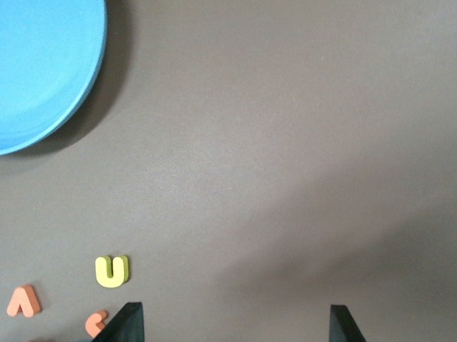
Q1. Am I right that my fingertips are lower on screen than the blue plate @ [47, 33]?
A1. yes

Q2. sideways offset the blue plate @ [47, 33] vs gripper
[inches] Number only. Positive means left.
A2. +6.3

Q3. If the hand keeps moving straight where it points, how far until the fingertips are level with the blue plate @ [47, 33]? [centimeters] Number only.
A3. 11.8

